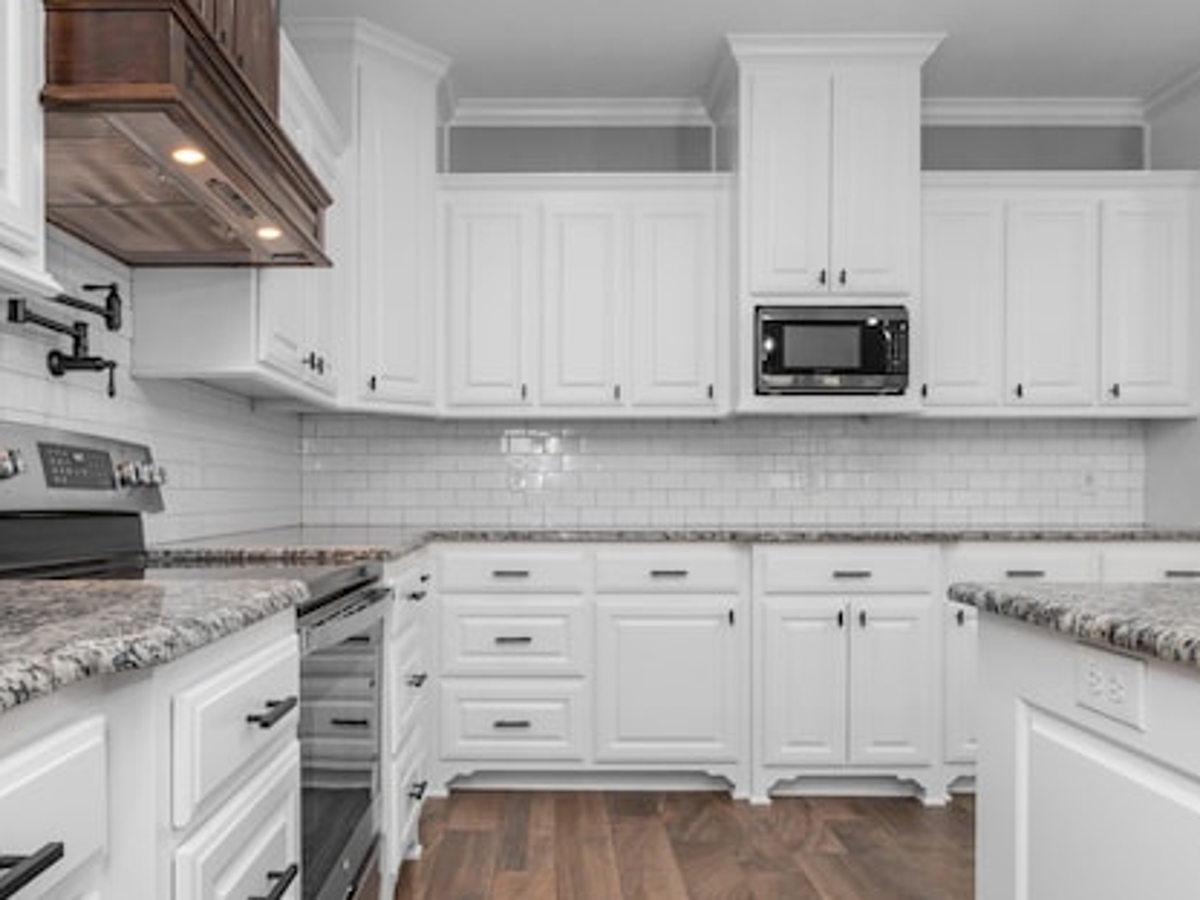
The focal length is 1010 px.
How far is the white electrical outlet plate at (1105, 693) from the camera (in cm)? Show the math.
Edges: (1079, 646), (1142, 728)
Physical size: about 12.4 cm
Size in the image = sqrt((1142 - 1079)^2 + (728 - 646)^2) = 103 px
Distance from the camera = focal length * physical size / size in the image = 1010 * 12.4 / 103 = 121.6 cm
